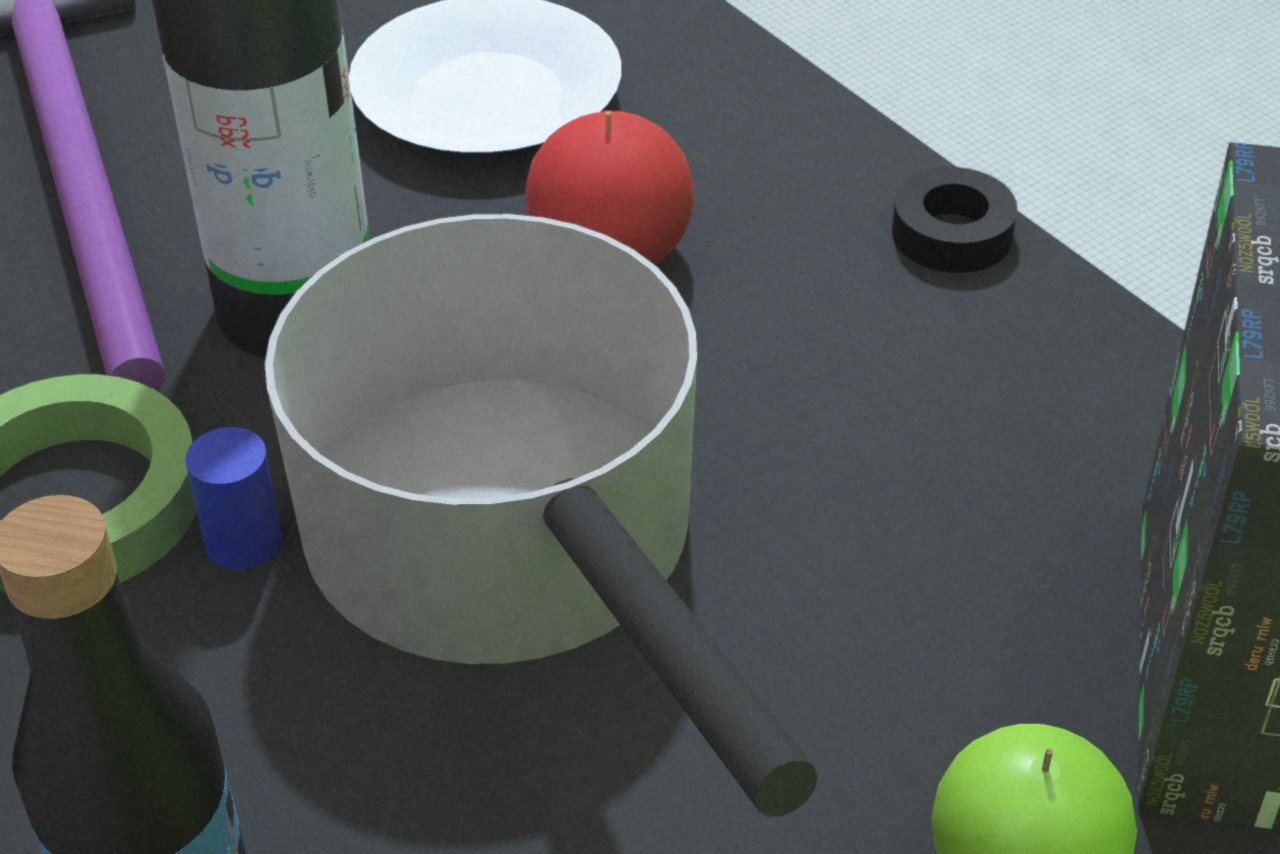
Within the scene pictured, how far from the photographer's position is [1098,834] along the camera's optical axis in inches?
27.11

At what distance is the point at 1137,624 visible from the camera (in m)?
0.83

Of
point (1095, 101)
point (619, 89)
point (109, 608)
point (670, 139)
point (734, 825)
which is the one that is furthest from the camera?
point (1095, 101)

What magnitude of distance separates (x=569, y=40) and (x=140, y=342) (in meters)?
0.32

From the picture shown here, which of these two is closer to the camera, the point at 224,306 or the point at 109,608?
the point at 109,608

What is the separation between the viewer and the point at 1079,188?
2.44 meters

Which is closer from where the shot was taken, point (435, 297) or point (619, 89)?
point (435, 297)

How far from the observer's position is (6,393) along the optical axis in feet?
2.93

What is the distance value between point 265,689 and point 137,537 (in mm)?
88

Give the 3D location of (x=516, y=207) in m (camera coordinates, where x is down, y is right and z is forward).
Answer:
(-0.110, -0.062, 1.024)

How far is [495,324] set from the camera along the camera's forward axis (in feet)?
2.97

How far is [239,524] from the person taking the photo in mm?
833

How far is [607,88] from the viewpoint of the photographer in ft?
3.49

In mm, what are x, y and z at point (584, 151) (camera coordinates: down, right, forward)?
(-126, -25, 938)

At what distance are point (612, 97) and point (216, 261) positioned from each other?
0.876 feet

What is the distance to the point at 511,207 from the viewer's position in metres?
1.02

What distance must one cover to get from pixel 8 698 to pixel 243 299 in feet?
0.70

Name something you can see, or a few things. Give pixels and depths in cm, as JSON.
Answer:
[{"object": "cylinder", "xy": [234, 497], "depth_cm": 82.2}]
